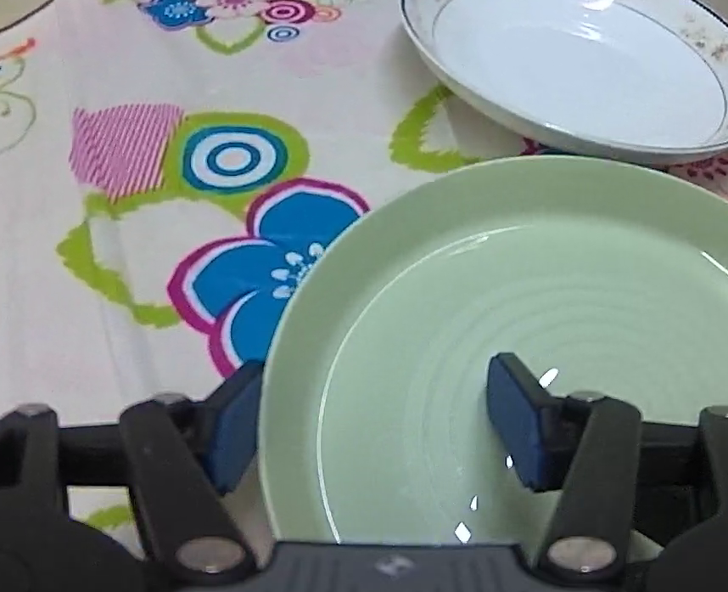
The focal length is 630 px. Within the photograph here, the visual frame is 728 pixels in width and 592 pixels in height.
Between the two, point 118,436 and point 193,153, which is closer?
point 118,436

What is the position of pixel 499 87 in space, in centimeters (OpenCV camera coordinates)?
(5.7, -8.6, 25.0)

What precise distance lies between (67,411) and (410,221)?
10.9 centimetres

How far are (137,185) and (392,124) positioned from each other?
100mm

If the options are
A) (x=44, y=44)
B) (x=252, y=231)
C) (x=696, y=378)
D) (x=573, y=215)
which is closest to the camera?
(x=696, y=378)

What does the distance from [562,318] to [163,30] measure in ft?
0.751

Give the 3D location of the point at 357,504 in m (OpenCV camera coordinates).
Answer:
(-0.002, 0.048, 0.141)

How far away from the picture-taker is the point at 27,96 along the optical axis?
0.241m

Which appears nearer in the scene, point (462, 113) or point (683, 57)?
point (462, 113)

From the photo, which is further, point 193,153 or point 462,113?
point 462,113

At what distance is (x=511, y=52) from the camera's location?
0.884 ft

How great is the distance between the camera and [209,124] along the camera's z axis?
23.3 cm

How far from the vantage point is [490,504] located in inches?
5.57

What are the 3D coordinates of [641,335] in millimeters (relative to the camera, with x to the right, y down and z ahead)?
(78, 13, 166)

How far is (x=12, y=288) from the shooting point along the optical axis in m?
0.182

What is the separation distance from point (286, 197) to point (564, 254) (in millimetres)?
94

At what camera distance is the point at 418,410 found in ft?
0.506

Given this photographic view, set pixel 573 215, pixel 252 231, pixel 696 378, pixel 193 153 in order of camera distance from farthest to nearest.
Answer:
pixel 193 153 > pixel 252 231 > pixel 573 215 > pixel 696 378

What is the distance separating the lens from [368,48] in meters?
0.270

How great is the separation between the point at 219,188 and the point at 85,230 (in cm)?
4.9

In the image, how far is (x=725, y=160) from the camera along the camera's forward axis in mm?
238

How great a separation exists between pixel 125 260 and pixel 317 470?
0.316 feet

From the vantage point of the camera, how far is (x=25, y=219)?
0.200 metres
